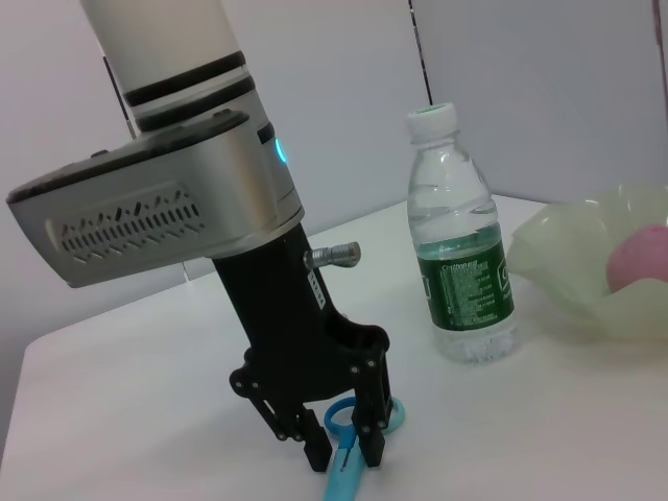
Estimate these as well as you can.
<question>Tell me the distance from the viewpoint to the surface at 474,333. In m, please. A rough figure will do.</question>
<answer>0.44 m</answer>
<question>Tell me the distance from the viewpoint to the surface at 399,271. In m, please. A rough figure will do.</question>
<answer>0.66 m</answer>
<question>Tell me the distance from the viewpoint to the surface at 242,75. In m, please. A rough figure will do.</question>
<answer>0.27 m</answer>
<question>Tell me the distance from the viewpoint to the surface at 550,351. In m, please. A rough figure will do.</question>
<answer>0.44 m</answer>
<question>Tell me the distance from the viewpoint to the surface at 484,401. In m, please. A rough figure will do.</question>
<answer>0.40 m</answer>
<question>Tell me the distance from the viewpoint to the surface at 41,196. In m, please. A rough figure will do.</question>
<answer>0.26 m</answer>
